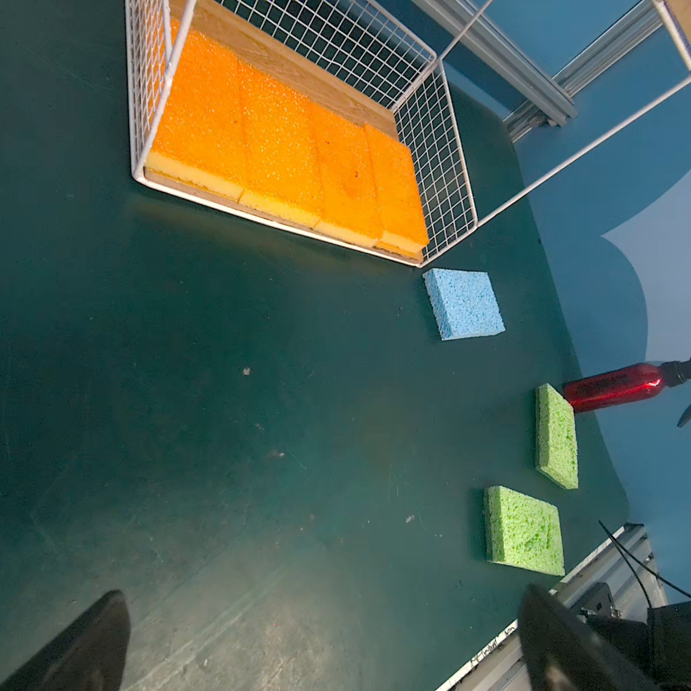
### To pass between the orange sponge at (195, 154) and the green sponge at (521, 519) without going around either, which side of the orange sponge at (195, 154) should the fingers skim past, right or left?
right

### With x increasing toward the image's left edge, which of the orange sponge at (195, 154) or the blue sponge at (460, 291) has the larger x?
the orange sponge

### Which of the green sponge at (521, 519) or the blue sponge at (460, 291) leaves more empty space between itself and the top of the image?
the green sponge

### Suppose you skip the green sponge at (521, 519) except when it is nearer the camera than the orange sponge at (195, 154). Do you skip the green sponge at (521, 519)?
yes

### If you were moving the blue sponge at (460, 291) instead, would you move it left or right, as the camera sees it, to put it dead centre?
left

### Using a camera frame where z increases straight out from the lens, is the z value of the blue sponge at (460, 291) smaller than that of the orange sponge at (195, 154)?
no

